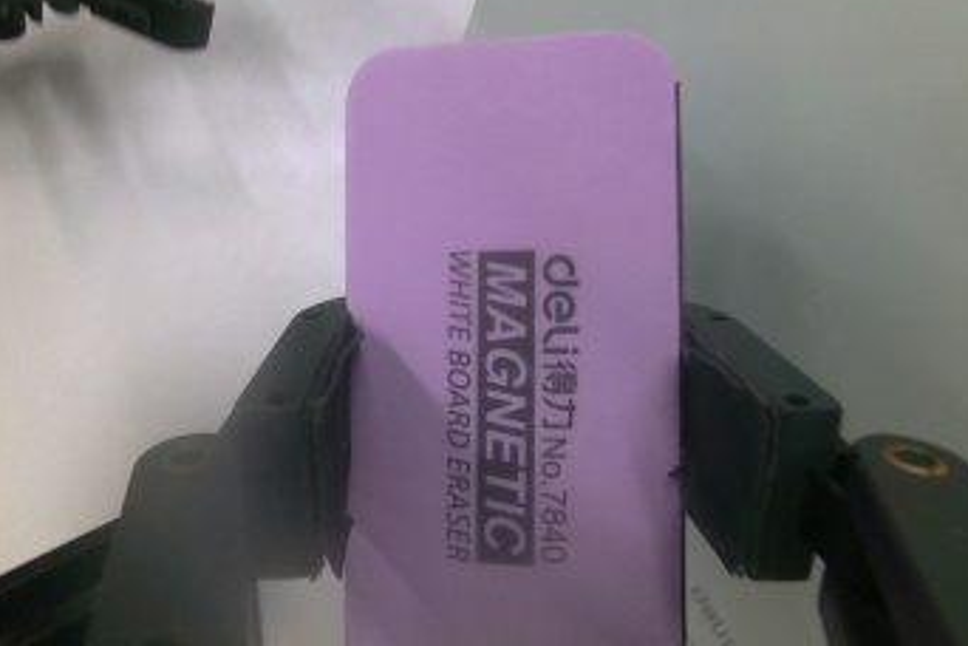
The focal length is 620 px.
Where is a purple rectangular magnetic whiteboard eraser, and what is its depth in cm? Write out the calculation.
Position in the image: (516, 494)
Edges: (366, 339), (677, 339)
Apparent size = 677 − 366 = 311 px
Real size ≈ 4.0 cm
Distance = focal length × real size / apparent size = 620 × 4.0 / 311 = 8.0 cm
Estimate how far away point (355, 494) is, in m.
0.08
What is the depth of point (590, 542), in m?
0.08
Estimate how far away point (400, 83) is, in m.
0.09
